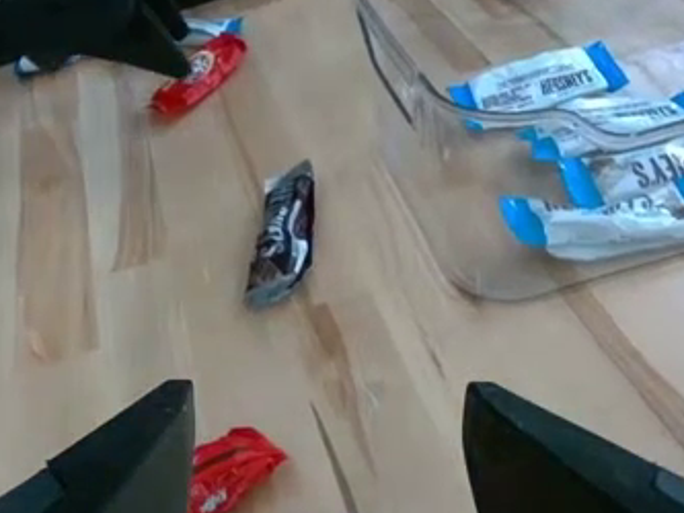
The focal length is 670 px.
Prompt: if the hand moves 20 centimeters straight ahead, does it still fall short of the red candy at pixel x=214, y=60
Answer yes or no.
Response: Yes

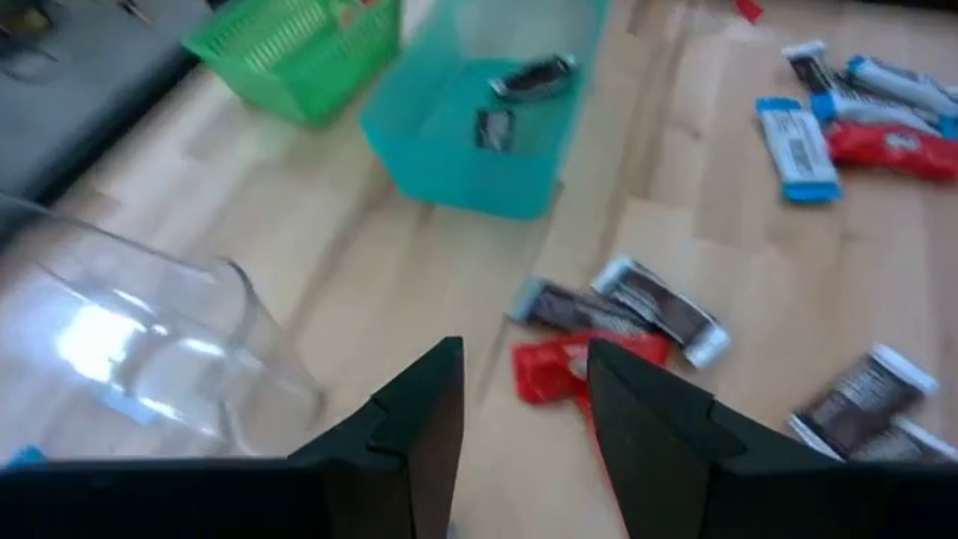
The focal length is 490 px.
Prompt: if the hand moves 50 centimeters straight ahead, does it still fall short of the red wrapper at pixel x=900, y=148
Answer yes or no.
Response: No

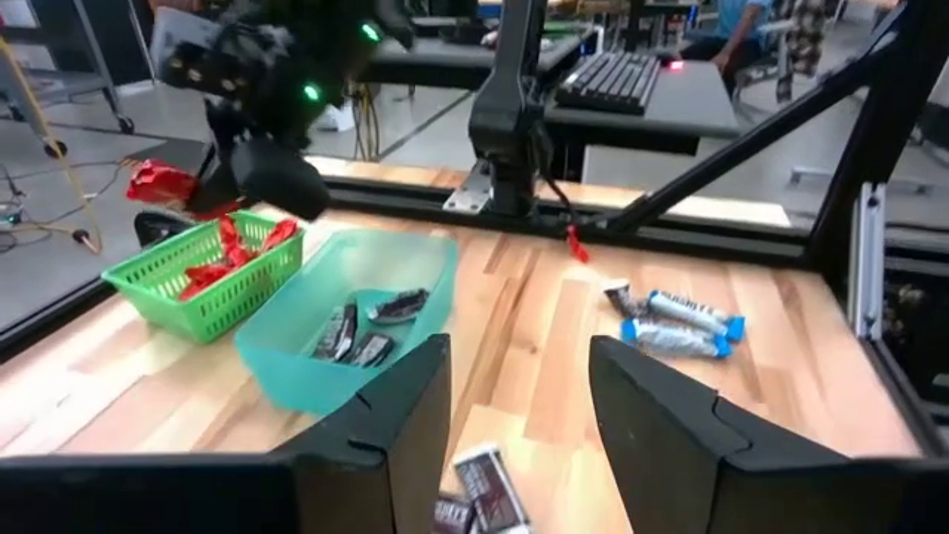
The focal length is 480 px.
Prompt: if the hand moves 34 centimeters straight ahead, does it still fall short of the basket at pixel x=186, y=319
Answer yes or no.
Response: No

